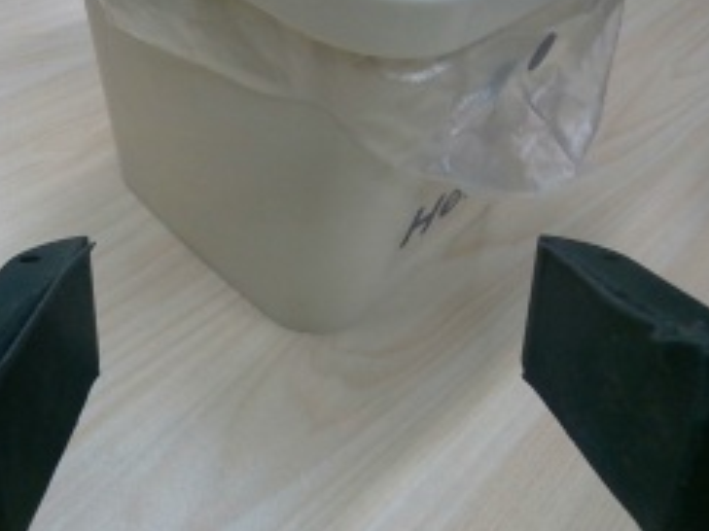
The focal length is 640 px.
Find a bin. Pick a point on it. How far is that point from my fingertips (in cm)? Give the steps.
Where the fingertips would meet: at (319, 275), depth ≈ 11.4 cm
Bin: at (336, 91), depth ≈ 15.4 cm
Ahead = object depth − fingertip depth = 15.4 − 11.4 = 4.0 cm
Right of the fingertips ≈ 0.8 cm
Down from the fingertips ≈ -4.2 cm
Distance = √(ahead² + right² + down²) = √(4.0² + 0.8² + (-4.2)²) = 5.9 cm
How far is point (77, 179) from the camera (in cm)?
29.7
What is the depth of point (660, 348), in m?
0.069
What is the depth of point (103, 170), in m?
0.302
